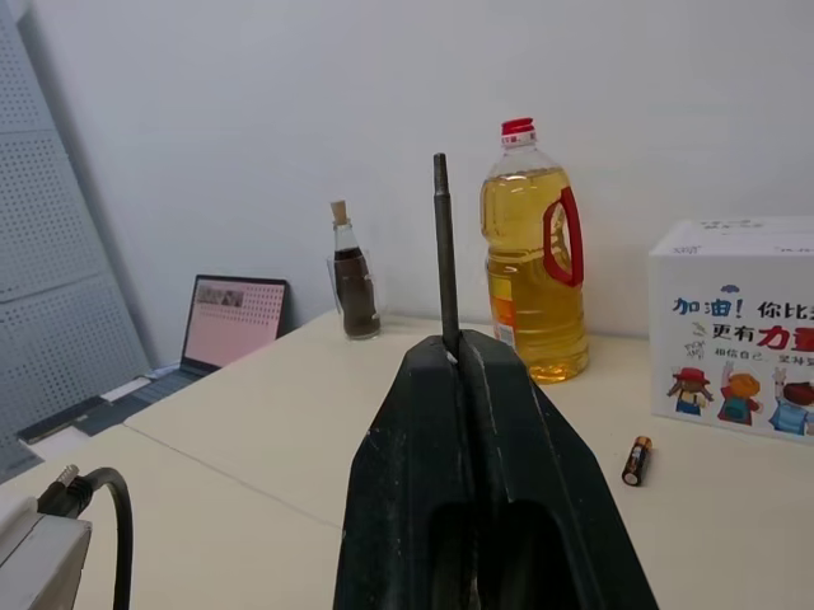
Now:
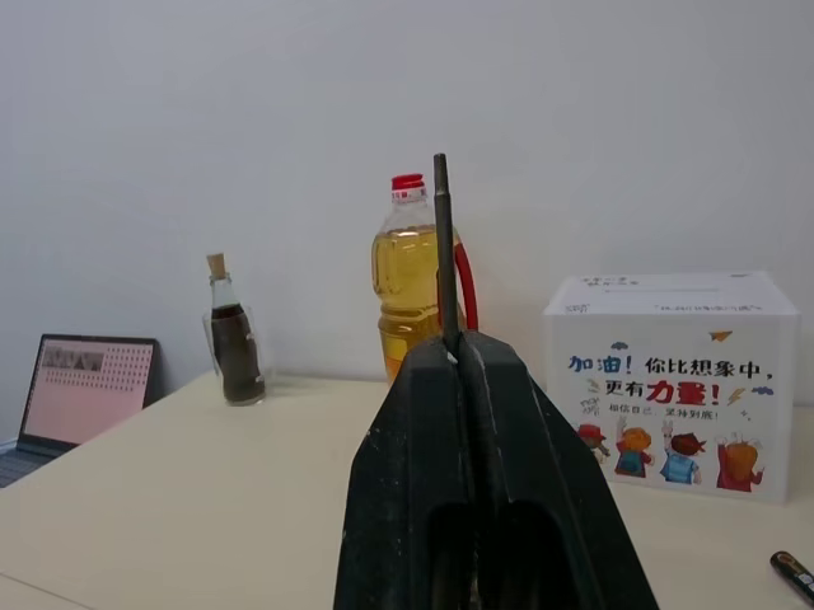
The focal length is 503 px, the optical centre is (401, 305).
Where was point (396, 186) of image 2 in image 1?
[505, 131]
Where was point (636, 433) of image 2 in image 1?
[743, 380]
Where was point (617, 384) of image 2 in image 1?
[725, 328]
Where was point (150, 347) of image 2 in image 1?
[282, 287]
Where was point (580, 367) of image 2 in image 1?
[686, 310]
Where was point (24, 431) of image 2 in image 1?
[185, 355]
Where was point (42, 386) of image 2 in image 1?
[197, 319]
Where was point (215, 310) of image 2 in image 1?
[337, 253]
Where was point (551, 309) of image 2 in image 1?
[658, 250]
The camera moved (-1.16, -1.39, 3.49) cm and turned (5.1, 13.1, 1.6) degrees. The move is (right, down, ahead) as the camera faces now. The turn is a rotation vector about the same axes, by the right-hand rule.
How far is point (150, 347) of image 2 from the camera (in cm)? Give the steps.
In image 1: (282, 287)
Lens distortion: small
With the camera's turn undone = (282, 287) rotated by (-5.1, -13.1, -1.6) degrees = (151, 338)
Disparity in y = 338 − 347 = -9 px, too small to triangulate
Estimated depth ≈ 86.4 cm
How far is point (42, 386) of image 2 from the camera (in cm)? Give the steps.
In image 1: (197, 319)
Lens distortion: small
With the camera's turn undone = (197, 319) rotated by (-5.1, -13.1, -1.6) degrees = (45, 377)
Disparity in y = 377 − 386 = -9 px, too small to triangulate
Estimated depth ≈ 96.2 cm
